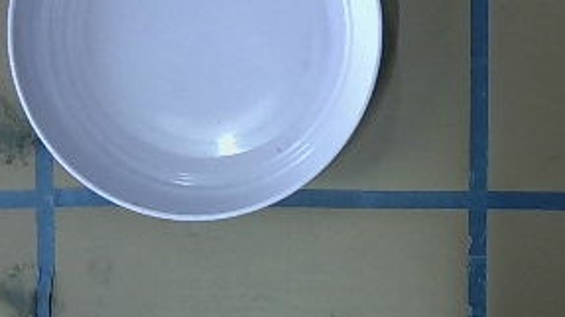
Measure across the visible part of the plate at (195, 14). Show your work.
True size ≈ 19.3 cm
Edge pixels: (8, 30), (380, 30)
Size in pixels = 380 − 8 = 372 px
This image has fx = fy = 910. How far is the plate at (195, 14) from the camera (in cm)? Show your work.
Distance = focal length × true size / size in pixels = 910 × 19.3 / 372 = 47.2 cm
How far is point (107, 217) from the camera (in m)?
0.499
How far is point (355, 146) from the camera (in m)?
0.491
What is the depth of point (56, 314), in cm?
50.1
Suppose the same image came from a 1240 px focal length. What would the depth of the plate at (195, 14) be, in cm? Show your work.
Distance = focal length × true size / size in pixels = 1240 × 19.3 / 372 = 64.3 cm
